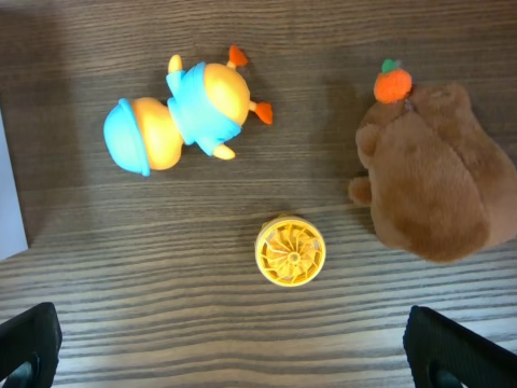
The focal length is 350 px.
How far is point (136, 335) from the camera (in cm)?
28.3
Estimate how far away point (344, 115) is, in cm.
26.8
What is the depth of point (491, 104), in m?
0.267
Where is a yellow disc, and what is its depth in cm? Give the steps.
Pixel: (289, 244)
Edge pixels: (255, 251), (324, 251)
Size in the image = 324 − 255 = 69 px
Physical size ≈ 5.0 cm
Depth = focal length × physical size / size in the image = 350 × 5.0 / 69 = 25.4 cm
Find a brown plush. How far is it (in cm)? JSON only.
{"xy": [443, 193], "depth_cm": 18.9}
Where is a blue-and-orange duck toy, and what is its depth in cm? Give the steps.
Pixel: (148, 127)
Edge pixels: (103, 127), (249, 97)
Size in the image = √((249 − 103)² + (127 − 97)²) = 149 px
Physical size ≈ 9.8 cm
Depth = focal length × physical size / size in the image = 350 × 9.8 / 149 = 23.0 cm
